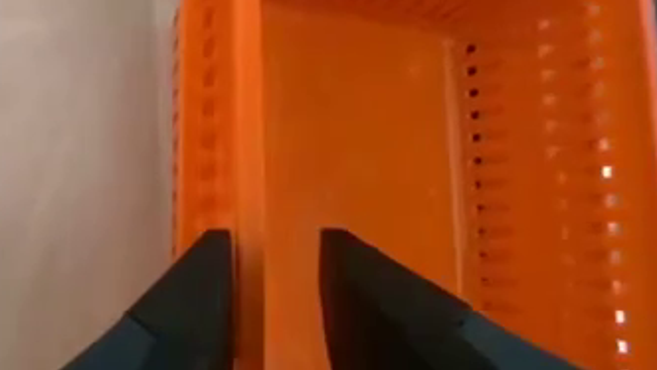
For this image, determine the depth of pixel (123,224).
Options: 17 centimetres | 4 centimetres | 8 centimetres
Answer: 17 centimetres
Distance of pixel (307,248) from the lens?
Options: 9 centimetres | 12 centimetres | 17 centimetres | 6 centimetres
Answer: 17 centimetres
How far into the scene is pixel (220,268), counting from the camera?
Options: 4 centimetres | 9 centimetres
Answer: 9 centimetres
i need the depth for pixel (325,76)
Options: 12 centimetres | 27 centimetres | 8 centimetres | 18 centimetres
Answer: 18 centimetres
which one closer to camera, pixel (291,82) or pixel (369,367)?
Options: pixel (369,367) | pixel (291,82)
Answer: pixel (369,367)
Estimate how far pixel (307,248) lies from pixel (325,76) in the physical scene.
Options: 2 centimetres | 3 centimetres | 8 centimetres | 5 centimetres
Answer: 5 centimetres
